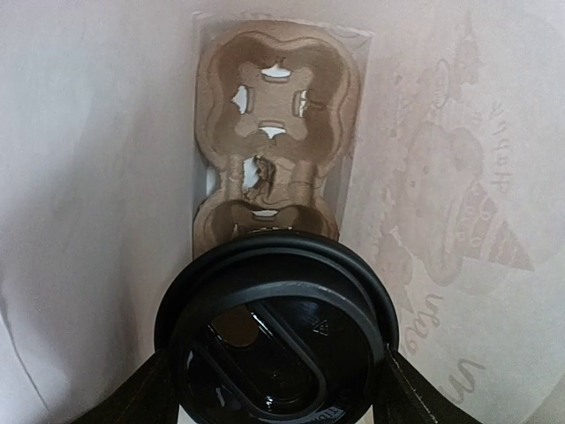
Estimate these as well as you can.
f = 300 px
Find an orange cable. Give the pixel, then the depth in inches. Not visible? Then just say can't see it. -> can't see it
Work out how far the takeout coffee at [278, 327] is from the camera's viewpoint. Measure in inches. Reply in plain English. Not visible? Then just say can't see it. -> The image puts the takeout coffee at [278, 327] at a depth of 3.4 inches.
